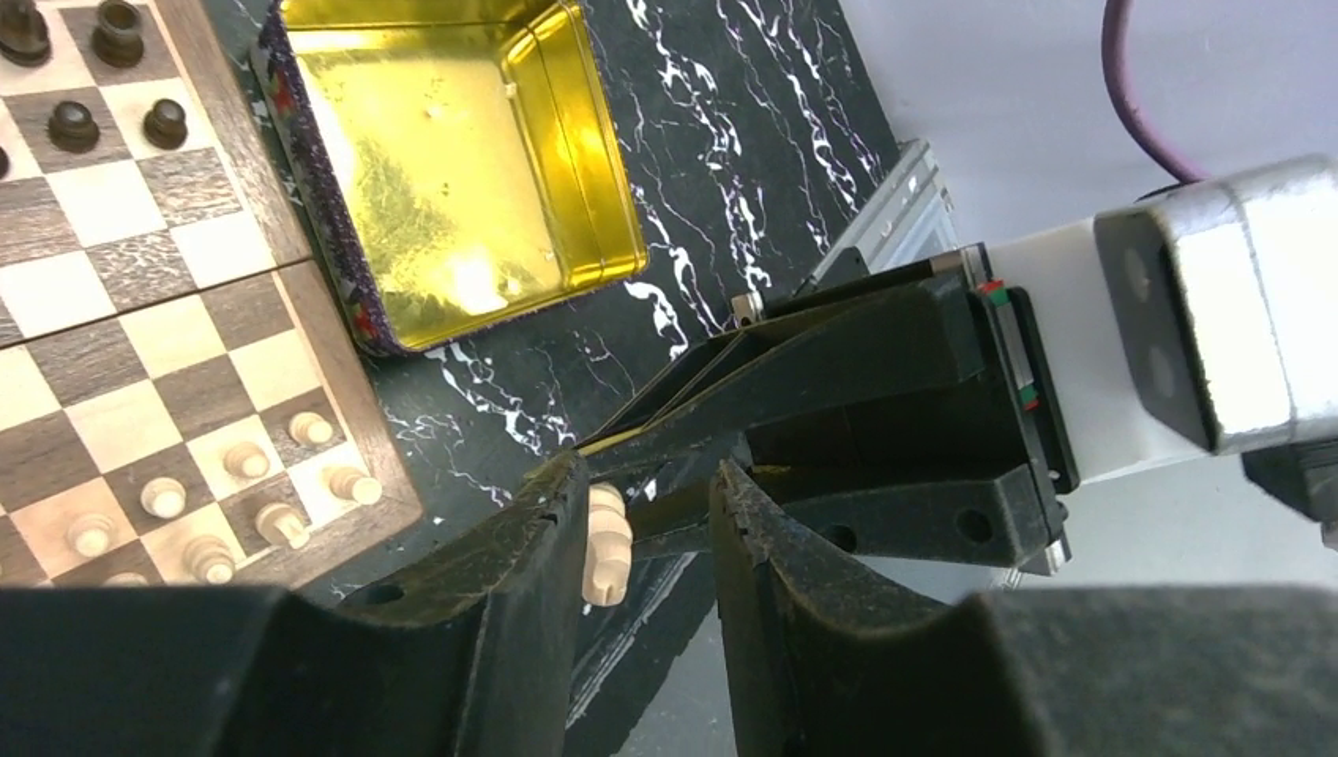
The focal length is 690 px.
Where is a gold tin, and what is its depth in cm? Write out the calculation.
Pixel: (456, 174)
Opposite edges: (297, 194), (601, 90)
Size in the image = √((601 − 297)² + (194 − 90)²) = 321 px
Physical size ≈ 18.1 cm
Depth = focal length × physical size / size in the image = 690 × 18.1 / 321 = 38.9 cm
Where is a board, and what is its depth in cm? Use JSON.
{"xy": [352, 396], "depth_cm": 33.9}
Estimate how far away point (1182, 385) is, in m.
0.114
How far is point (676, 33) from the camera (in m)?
0.513
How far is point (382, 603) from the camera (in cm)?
7.0
